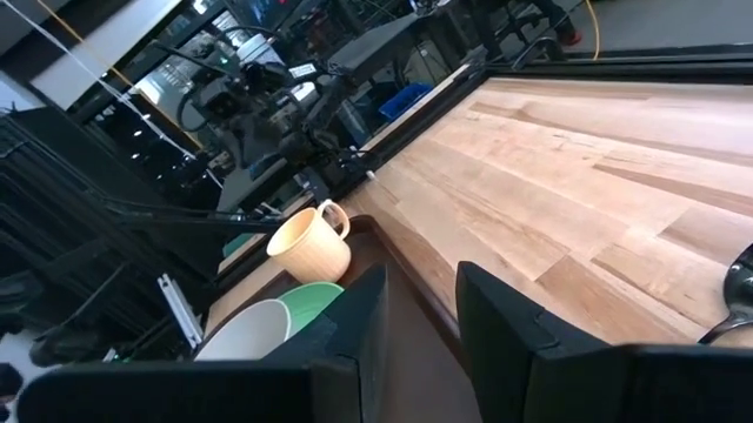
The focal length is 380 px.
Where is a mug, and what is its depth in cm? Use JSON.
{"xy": [307, 247], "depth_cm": 50.0}
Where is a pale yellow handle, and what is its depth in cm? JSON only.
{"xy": [327, 205], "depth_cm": 57.0}
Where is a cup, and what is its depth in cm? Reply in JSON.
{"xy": [254, 333], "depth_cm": 45.1}
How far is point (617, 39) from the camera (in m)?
2.37
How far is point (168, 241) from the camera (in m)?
0.76
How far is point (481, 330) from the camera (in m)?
0.08
